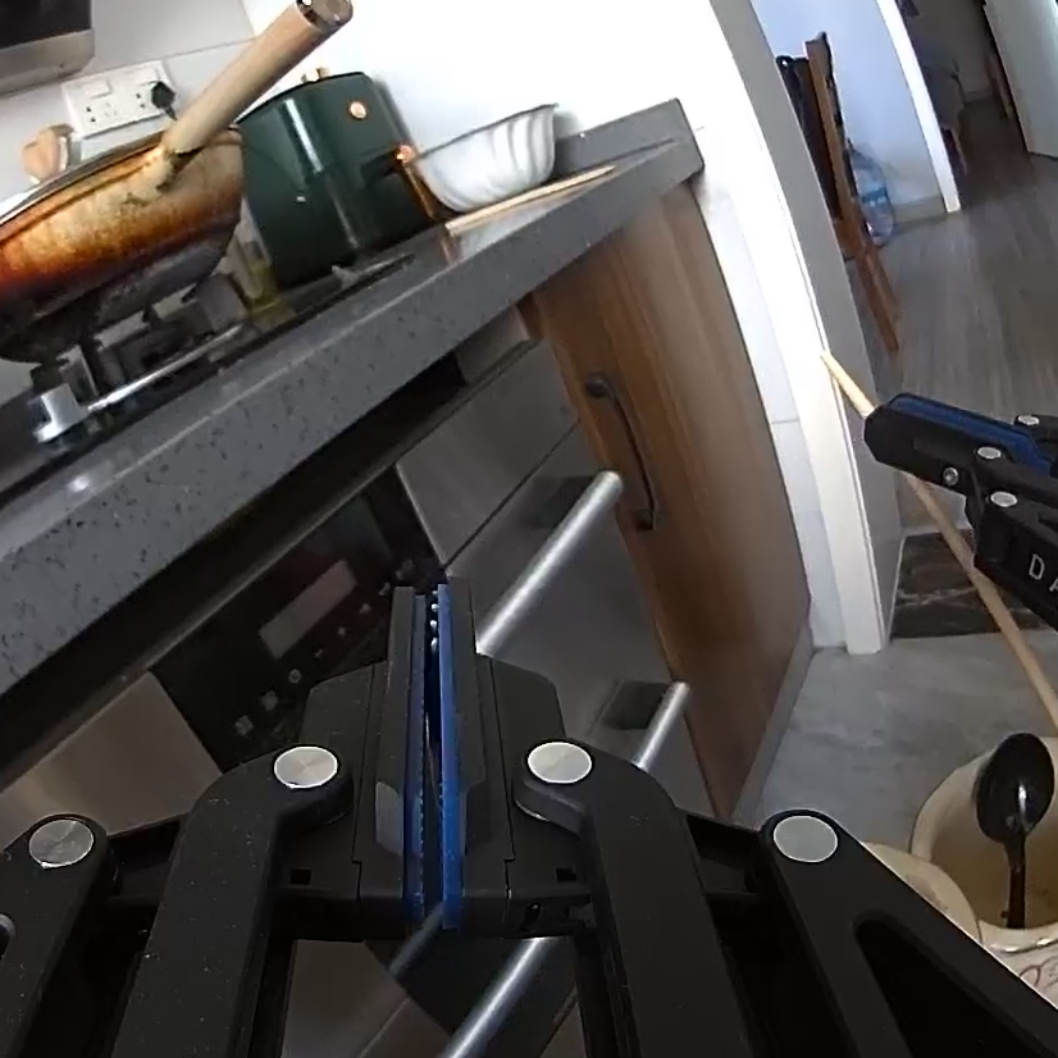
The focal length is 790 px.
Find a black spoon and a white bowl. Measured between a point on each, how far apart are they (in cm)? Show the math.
Black spoon: at (1013, 792), depth ≈ 18.3 cm
White bowl: at (509, 156), depth ≈ 85.8 cm
Offset across the image ≈ 42.9 cm
Depth offset = 85.8 − 18.3 = 67.5 cm
Straight-line distance = √(offset across the image² + depth offset²) = √(42.9² + 67.5²) = 80.0 cm
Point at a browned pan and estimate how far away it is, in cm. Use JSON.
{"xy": [124, 231], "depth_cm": 53.4}
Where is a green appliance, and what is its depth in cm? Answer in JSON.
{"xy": [331, 196], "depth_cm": 98.5}
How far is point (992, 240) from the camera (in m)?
2.296
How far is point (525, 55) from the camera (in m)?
0.938
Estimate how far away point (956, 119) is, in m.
3.543
